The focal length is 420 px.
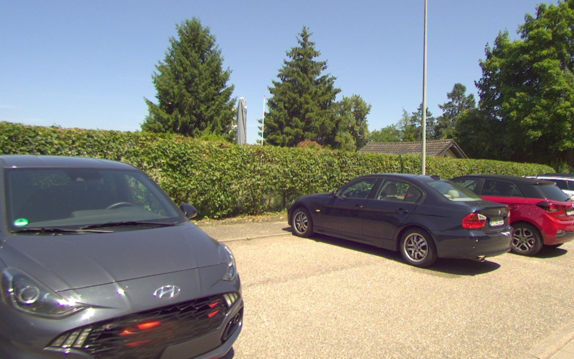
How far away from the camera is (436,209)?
652cm

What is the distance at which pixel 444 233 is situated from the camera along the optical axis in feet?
20.7

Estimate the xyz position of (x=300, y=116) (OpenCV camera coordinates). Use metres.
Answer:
(1.00, -4.56, 31.29)

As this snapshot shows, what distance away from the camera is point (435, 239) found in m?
6.49

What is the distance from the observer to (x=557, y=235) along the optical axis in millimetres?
7698

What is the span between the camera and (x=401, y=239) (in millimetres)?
6939

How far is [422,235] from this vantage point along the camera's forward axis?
265 inches

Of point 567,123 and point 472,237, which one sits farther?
point 567,123

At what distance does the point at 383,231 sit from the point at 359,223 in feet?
1.93

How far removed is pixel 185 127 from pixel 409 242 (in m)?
27.8

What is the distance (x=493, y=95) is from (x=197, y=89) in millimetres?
25100

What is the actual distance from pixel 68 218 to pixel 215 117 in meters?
28.2

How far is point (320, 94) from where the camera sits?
106ft

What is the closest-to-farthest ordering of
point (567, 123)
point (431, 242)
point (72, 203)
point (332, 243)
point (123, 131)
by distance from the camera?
point (72, 203) < point (431, 242) < point (332, 243) < point (123, 131) < point (567, 123)

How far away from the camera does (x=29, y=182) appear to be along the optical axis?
3.82 m

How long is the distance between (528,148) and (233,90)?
84.1 ft

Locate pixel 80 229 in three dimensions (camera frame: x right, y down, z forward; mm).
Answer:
(-1430, 332, 2924)

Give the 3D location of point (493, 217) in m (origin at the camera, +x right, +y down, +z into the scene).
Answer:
(3.20, 0.57, 6.45)

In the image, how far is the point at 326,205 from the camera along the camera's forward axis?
8.17 meters

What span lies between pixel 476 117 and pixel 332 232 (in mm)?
34361

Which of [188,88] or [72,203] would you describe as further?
[188,88]

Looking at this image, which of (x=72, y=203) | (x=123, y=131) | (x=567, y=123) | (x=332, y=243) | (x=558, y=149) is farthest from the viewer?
(x=558, y=149)

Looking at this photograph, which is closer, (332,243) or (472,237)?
(472,237)
